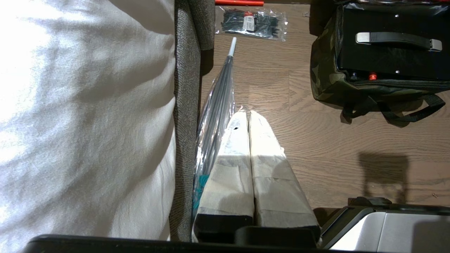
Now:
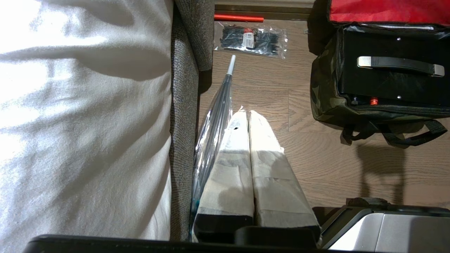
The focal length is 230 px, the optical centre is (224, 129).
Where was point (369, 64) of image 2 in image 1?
[367, 39]
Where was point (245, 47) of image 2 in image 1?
[246, 31]
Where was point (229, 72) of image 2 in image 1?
[230, 54]
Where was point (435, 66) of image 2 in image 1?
[432, 41]
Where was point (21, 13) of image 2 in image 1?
out of view
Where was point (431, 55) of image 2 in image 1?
[429, 30]
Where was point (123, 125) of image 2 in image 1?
[131, 62]
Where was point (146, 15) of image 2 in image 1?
out of view
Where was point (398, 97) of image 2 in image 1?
[397, 71]
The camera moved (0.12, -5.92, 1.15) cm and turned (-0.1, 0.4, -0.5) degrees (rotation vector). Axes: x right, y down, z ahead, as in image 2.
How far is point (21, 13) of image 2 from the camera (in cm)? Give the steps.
Same point in image 1: out of view, so can't triangulate
Estimated depth ≈ 11.8 cm
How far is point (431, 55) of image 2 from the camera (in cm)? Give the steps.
Same point in image 1: (429, 30)
Lens distortion: small
Corrected for the turn = (429, 30) rotated by (0.1, -0.4, 0.5) degrees = (427, 32)
Disparity in y = 32 − 55 = -23 px
Pixels from centre = 32 − 129 = -97 px
Depth = (focal length × move down − pixels from centre × move ahead) ÷ disparity = (230 × (-5.92) − (-97) × 1.15) ÷ (-23) = (-1361.6 − (-111.55)) ÷ (-23) = -1250.05 ÷ (-23) = 54.4 cm
